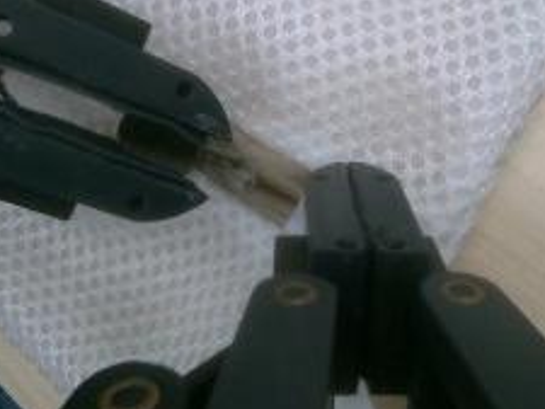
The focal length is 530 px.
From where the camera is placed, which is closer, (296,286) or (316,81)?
(296,286)

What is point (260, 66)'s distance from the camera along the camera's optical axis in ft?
0.375

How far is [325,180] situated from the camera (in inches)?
3.62

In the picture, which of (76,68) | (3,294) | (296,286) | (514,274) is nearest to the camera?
(296,286)

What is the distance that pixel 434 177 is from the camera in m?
0.104

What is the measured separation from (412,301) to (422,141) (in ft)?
0.165

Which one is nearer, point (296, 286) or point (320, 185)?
point (296, 286)

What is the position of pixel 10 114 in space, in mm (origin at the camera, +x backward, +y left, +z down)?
(-84, 41, -14)

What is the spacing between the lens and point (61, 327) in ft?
0.410

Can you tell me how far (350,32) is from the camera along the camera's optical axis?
110mm

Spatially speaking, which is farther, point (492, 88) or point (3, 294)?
point (3, 294)

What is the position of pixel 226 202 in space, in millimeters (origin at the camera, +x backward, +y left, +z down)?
(-115, 10, -1)

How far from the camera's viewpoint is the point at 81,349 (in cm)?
12.3

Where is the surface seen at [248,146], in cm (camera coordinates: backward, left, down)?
(-11.6, 0.5, -1.3)

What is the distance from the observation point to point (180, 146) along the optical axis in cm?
10.1

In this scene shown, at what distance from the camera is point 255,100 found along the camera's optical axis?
11.5 cm

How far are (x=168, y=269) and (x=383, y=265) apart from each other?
64 millimetres

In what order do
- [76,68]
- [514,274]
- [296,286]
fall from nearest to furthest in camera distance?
[296,286] < [76,68] < [514,274]

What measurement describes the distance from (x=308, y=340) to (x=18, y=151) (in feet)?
0.188

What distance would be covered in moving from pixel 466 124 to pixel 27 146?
8.0 centimetres

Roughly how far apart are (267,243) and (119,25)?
5.2 cm

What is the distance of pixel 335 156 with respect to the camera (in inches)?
4.37
